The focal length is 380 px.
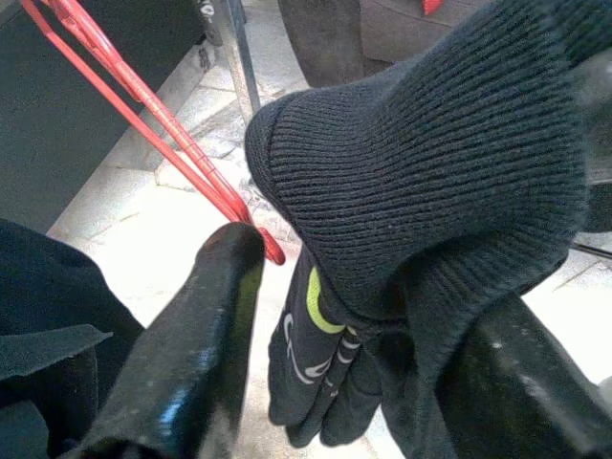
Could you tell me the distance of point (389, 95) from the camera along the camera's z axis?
6.9 centimetres

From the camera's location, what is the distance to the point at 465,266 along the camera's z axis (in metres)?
0.062

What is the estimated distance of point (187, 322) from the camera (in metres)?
0.062

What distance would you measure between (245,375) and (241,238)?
0.094 ft

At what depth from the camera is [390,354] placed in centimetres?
11.8

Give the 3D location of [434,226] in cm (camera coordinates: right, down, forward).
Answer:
(2.2, -0.1, 6.4)

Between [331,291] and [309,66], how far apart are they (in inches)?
35.00

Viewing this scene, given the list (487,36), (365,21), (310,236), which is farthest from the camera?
(365,21)

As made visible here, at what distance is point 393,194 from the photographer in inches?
2.64

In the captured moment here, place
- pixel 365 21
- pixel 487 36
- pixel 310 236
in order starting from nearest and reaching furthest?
1. pixel 487 36
2. pixel 310 236
3. pixel 365 21

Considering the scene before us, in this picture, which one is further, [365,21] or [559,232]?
[365,21]

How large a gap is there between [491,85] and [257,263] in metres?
0.055

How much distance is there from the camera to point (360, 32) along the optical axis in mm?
779

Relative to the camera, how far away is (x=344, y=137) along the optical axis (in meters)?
0.075

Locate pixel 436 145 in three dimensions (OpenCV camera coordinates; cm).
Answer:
(2.2, -1.4, 6.1)

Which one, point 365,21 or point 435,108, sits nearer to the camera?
point 435,108

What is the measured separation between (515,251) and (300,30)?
0.881 m

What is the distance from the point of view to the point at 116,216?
103.1 centimetres

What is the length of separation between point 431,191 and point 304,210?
2.5cm

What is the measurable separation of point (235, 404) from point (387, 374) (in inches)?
2.85

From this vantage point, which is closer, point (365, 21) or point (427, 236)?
point (427, 236)

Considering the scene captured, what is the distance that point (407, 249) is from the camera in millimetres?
69

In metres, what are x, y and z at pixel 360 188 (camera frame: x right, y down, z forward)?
(0.011, -0.008, 0.071)
